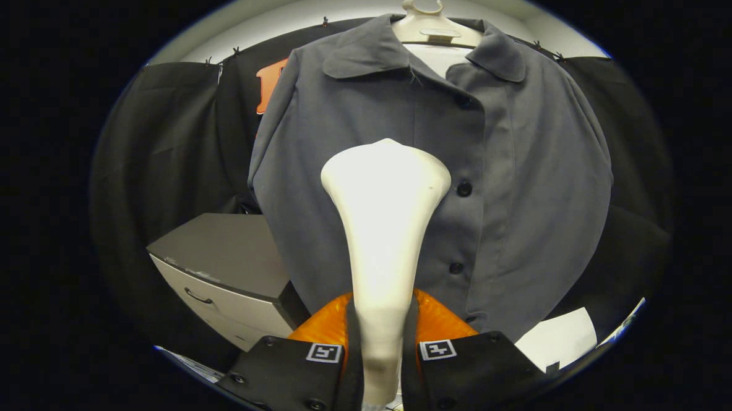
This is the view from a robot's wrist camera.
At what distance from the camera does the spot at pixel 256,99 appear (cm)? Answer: 77.6 cm
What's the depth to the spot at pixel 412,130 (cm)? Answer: 16.7 cm
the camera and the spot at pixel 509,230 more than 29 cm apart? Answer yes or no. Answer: No
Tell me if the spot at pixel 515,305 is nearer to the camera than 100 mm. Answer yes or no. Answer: No
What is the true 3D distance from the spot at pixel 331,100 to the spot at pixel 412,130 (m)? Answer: 0.087 m
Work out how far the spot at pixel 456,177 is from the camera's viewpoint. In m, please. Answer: 0.170 m
